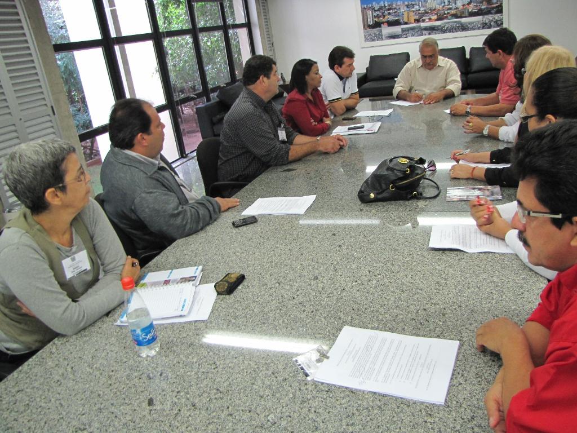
the plastic water bottle width across: 0.07 m
physical length of the black leather handbag: 0.32 m
the black leather handbag observed depth: 2.67 m
